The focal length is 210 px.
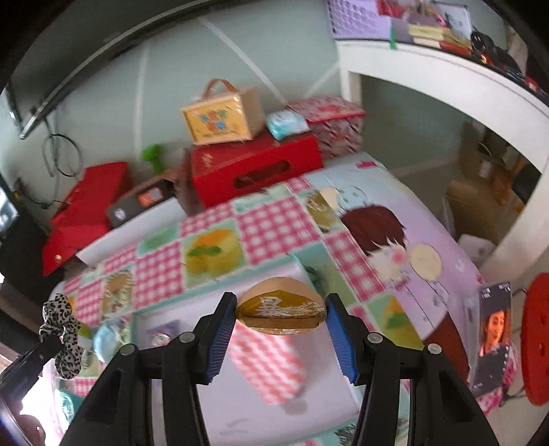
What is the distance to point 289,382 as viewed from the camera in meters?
0.201

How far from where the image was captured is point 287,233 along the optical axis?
1.176ft

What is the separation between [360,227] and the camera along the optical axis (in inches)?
13.24

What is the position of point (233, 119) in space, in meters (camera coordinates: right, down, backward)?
(-0.118, -0.318, -0.475)

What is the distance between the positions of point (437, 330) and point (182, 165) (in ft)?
2.294

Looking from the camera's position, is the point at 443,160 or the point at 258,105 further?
the point at 443,160

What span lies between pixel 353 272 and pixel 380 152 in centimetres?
83.1

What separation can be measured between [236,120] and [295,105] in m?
0.238

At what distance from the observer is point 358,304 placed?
26.1cm

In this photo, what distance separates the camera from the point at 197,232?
0.401 meters

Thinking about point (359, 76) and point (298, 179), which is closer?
point (298, 179)

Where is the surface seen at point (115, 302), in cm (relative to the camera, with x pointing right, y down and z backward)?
(-34.2, 12.8, -33.2)

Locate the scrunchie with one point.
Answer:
[63, 336]

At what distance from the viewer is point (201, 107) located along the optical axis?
0.460 meters

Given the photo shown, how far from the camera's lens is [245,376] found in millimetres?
225

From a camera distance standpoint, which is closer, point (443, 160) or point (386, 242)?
point (386, 242)

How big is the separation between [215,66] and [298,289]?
0.700 m

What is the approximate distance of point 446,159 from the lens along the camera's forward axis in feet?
3.330

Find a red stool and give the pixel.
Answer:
(537, 343)
